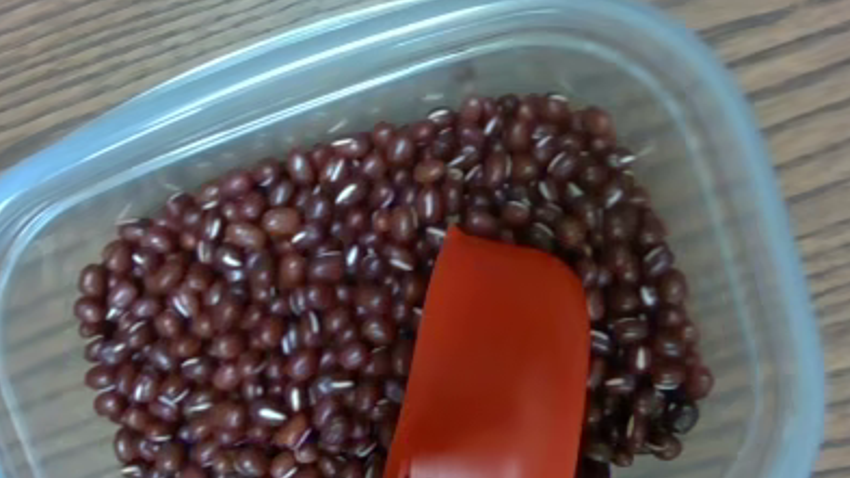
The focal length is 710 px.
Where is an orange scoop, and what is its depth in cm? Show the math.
Location: (487, 433)
Opposite edges: (408, 383), (580, 424)
Apparent size = sqrt((580 - 408)**2 + (424 - 383)**2) = 177 px
Physical size ~ 3.2 cm
Depth = focal length * physical size / apparent size = 710 * 3.2 / 177 = 12.8 cm
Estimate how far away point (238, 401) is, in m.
0.153
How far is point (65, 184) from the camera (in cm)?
12.8
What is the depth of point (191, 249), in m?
0.155
